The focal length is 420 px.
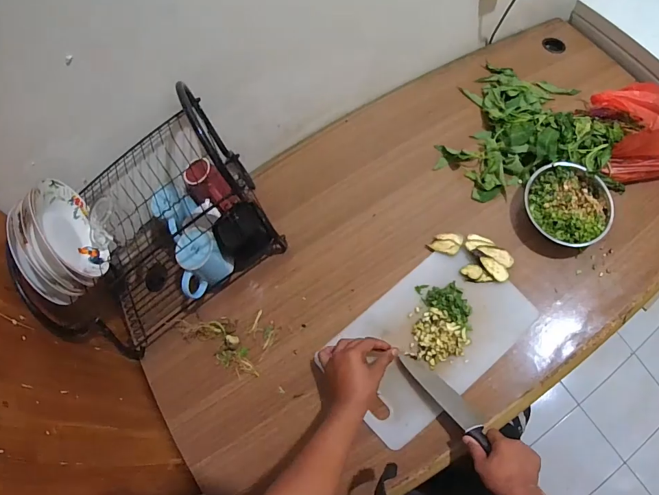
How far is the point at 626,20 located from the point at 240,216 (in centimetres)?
110.5

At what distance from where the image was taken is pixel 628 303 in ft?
2.144

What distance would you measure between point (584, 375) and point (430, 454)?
916 mm

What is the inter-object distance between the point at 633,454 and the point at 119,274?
5.459 ft

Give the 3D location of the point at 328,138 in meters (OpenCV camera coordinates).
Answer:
(-0.008, -0.243, 0.927)

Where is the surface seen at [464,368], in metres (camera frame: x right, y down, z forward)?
(0.230, 0.213, 0.689)

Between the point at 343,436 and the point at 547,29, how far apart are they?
1112mm

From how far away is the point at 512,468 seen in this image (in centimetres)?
51.4

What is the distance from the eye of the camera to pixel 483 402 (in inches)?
26.04

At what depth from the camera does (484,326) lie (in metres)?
0.707

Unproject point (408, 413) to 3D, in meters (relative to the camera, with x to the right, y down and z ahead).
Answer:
(0.128, 0.290, 0.689)

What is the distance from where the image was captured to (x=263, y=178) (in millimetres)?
941

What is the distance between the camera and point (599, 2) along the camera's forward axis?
858 millimetres

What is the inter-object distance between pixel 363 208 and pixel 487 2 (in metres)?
0.584

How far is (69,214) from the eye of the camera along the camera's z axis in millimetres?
670

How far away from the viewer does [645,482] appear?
0.986 metres

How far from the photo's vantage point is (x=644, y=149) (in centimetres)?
67.7
